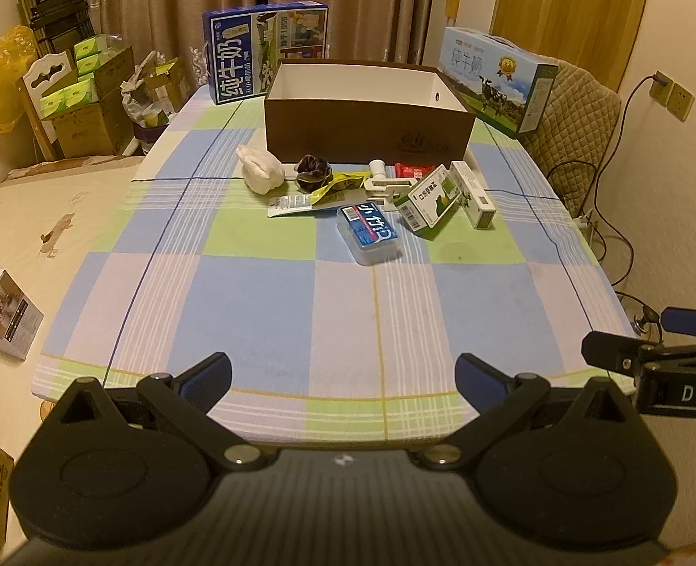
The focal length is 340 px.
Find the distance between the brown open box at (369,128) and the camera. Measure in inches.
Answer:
19.8 inches
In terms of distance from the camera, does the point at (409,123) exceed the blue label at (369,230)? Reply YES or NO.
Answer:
YES
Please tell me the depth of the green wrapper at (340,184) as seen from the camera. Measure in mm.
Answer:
468 millimetres
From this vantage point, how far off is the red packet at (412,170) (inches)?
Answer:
20.6 inches
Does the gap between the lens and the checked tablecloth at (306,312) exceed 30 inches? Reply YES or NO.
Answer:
NO
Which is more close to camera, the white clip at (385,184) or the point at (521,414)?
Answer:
the point at (521,414)
